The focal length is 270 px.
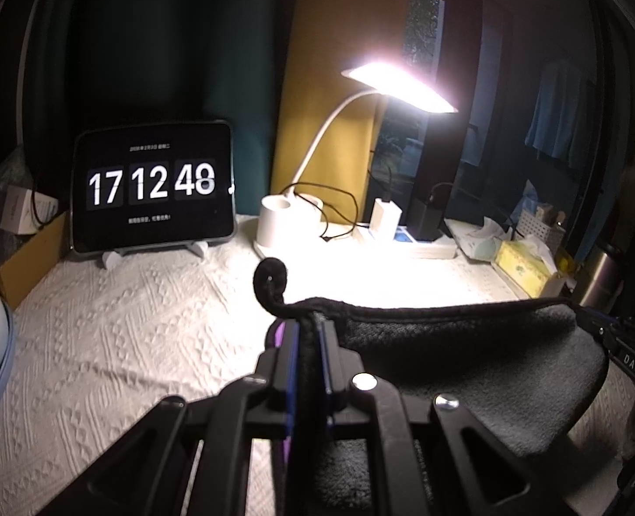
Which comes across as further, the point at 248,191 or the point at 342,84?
the point at 248,191

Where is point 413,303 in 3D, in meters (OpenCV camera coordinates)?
(0.124, 0.057, 0.327)

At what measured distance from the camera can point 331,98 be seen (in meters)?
0.322

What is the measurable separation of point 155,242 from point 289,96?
0.905 ft

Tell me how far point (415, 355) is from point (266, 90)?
37.9 cm

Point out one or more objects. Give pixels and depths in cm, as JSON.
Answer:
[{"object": "dark grey towel", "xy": [461, 356], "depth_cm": 12.7}, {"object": "tablet clock", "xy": [152, 194], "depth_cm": 30.9}, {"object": "white textured tablecloth", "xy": [124, 330], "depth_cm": 20.9}, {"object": "lit desk lamp", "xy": [400, 89], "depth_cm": 20.2}]

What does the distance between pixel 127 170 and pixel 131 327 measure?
21.8 cm

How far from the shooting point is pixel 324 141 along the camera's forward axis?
35.8 cm

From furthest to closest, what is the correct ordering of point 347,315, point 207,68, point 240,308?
point 207,68
point 240,308
point 347,315

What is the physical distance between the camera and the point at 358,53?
0.285 metres

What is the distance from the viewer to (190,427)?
5.9 cm

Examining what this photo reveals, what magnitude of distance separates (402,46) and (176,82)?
33.4cm

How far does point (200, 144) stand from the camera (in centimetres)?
33.5

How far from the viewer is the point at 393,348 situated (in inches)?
4.93

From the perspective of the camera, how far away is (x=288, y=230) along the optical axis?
1.182ft

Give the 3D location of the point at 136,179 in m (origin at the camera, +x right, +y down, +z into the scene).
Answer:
(-0.246, -0.109, 0.295)

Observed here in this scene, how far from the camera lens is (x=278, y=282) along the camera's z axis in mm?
137

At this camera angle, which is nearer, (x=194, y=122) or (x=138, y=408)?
(x=138, y=408)
